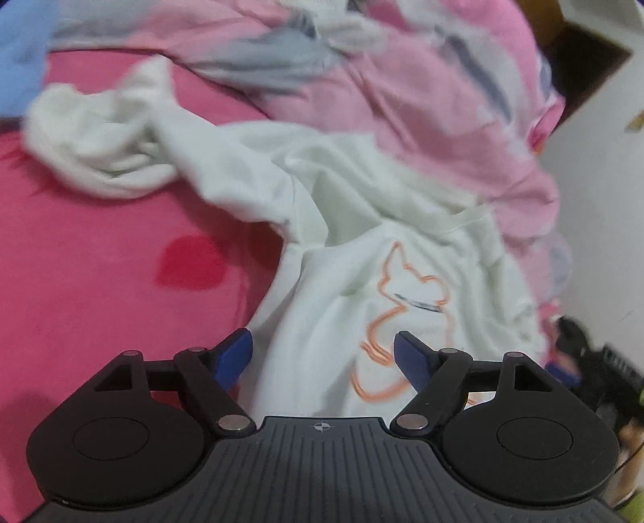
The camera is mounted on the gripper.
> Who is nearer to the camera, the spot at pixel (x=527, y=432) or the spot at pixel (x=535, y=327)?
The nearer one is the spot at pixel (x=527, y=432).
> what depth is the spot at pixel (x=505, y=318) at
Somewhere near 32.3 centimeters.
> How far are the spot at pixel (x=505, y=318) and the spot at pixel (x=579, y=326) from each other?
Straight line: 38.0 centimeters.
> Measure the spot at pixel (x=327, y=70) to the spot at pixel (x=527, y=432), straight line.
The distance is about 36.6 centimeters.
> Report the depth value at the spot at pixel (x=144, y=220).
It's 16.4 centimeters away.
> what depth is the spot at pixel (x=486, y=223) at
Around 34.7 centimeters.
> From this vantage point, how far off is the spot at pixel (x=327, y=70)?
29.9 centimeters, roughly.
